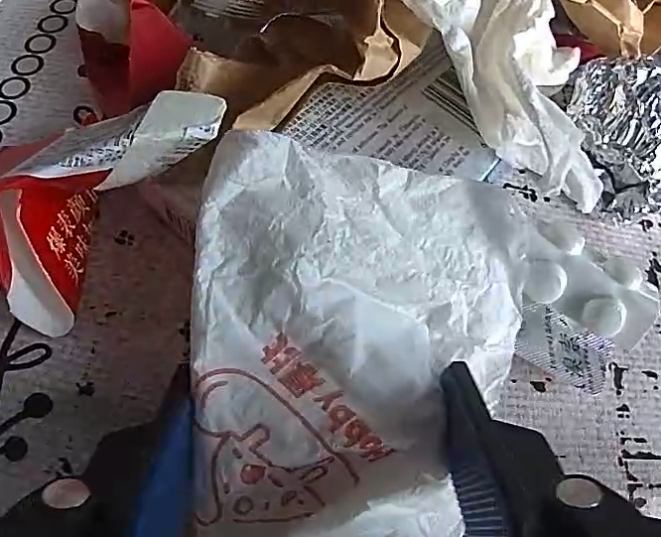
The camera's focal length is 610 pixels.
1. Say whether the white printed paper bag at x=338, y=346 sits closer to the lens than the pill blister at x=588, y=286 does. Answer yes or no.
Yes
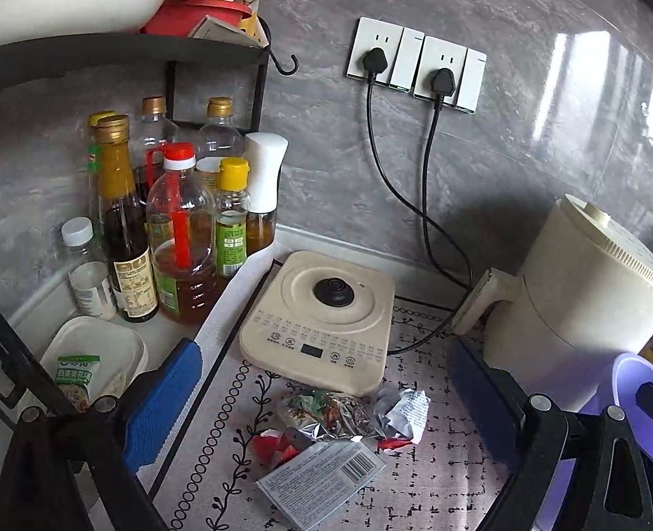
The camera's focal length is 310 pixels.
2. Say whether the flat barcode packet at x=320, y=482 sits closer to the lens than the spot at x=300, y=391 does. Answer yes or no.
Yes
